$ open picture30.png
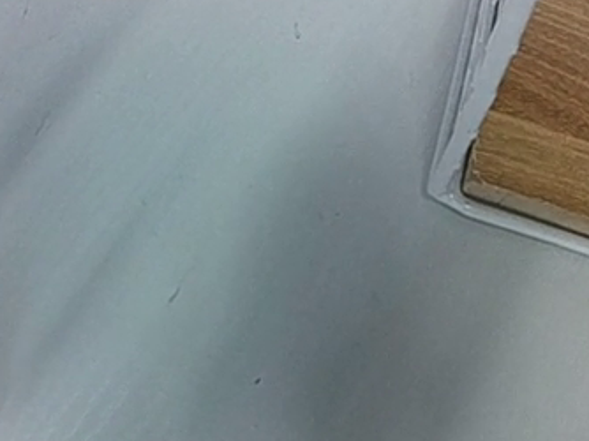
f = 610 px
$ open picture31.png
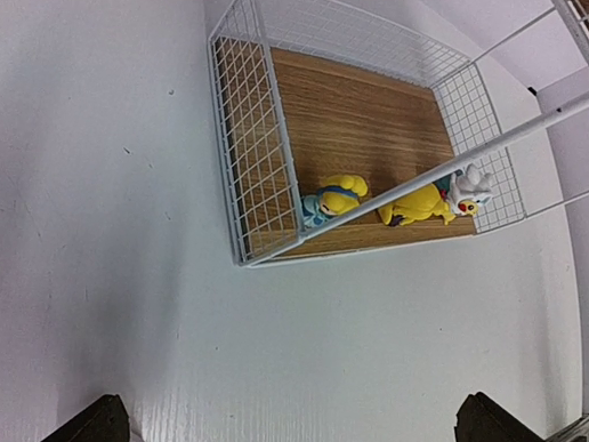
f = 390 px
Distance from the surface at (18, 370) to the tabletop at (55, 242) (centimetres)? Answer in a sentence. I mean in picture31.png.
The vector from the tabletop at (55, 242) to the surface at (18, 370) has a length of 8.1 centimeters.

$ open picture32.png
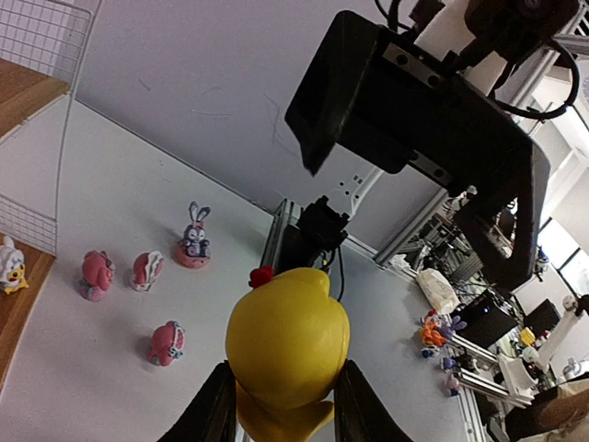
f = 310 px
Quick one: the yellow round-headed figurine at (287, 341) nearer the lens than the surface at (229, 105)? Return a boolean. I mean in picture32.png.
true

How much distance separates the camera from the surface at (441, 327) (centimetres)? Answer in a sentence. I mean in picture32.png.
Measured from the camera, the surface at (441, 327) is 67.2 centimeters away.

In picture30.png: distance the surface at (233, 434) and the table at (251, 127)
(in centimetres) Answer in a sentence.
A string stretched from the surface at (233, 434) to the table at (251, 127) would measure 7.4 centimeters.

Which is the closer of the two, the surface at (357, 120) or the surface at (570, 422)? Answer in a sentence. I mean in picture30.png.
Of the surface at (357, 120) and the surface at (570, 422), the shallower in depth is the surface at (570, 422).

